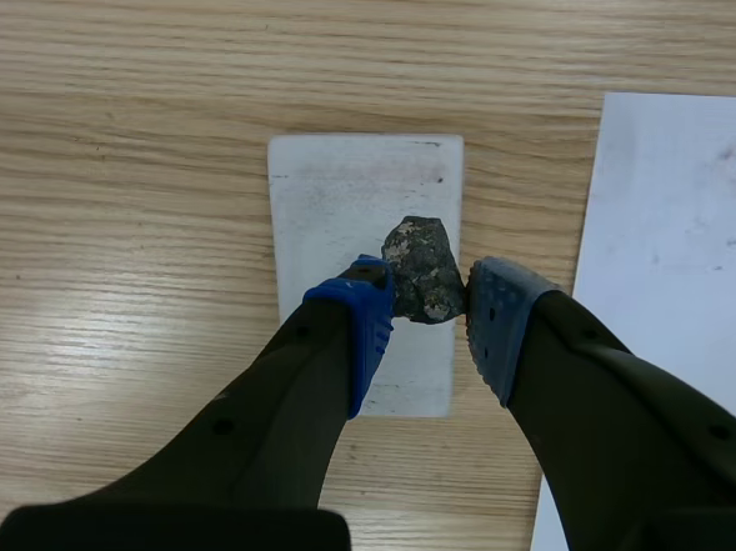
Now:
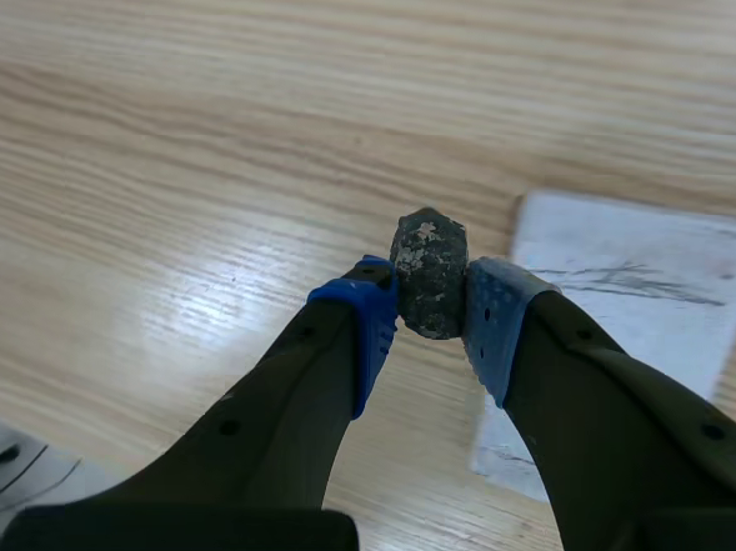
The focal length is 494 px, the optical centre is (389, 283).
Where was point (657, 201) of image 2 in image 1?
[382, 129]
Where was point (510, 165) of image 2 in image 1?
[255, 116]
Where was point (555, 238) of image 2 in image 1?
[298, 172]
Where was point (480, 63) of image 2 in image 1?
[205, 25]
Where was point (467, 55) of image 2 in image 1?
[192, 19]
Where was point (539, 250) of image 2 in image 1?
[290, 185]
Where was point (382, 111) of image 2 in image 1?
[127, 82]
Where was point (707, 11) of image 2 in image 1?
out of view
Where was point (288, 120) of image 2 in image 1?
[32, 102]
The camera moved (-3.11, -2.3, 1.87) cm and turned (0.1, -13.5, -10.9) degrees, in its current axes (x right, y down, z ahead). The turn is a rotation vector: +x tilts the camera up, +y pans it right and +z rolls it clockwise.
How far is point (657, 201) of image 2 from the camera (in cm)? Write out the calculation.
In image 1: (382, 129)
Lens distortion: small
Without the rotation = (382, 129) rotated by (-0.1, 13.5, 10.9) degrees = (530, 138)
Shift in x = 530 − 657 = -127 px
Pixels from centre = 530 − 389 = 141 px
Depth = (focal length × move right − pixels from centre × move ahead) ÷ shift = (494 × (-3.11) − 141 × 1.87) ÷ (-127) = (-1536.34 − 263.67) ÷ (-127) = -1800.01 ÷ (-127) = 14.2 cm
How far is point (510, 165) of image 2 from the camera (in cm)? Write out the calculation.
In image 1: (255, 116)
Lens distortion: small
Without the rotation = (255, 116) rotated by (-0.1, 13.5, 10.9) degrees = (406, 111)
Shift in x = 406 − 510 = -104 px
Pixels from centre = 406 − 389 = 17 px
Depth = (focal length × move right − pixels from centre × move ahead) ÷ shift = (494 × (-3.11) − 17 × 1.87) ÷ (-104) = (-1536.34 − 31.79) ÷ (-104) = -1568.13 ÷ (-104) = 15.1 cm
